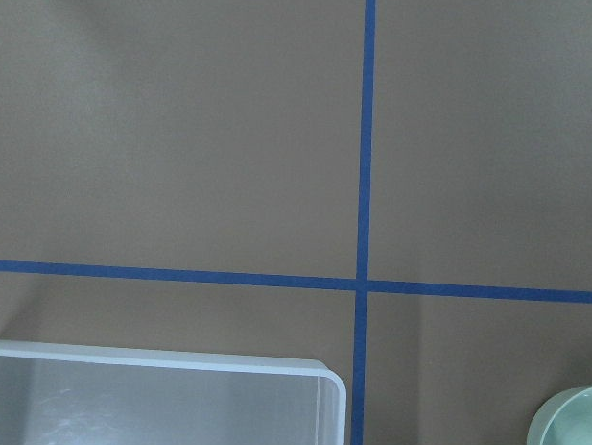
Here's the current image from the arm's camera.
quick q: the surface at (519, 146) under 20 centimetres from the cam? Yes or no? no
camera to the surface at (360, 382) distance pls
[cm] 37.3 centimetres, roughly.
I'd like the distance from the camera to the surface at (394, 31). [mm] Close to 417 millimetres.
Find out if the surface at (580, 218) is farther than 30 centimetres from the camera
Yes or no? yes
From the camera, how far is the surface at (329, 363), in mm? 377 millimetres from the camera.
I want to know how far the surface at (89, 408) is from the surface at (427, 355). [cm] Somewhere around 29.0 centimetres.
